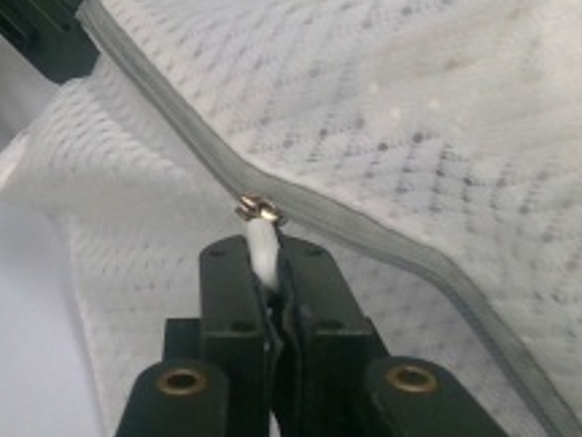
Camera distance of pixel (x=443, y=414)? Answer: Roughly 6.3 cm.
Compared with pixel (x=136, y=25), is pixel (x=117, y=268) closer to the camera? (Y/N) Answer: N
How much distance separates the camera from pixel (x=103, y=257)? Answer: Approximately 19.3 cm.
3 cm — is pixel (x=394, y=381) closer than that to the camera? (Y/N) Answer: N
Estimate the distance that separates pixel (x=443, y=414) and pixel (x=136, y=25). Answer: Close to 13.1 cm.
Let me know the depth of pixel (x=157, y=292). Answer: Looks like 17.9 cm.
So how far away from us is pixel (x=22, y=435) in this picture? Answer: 17.0 cm.
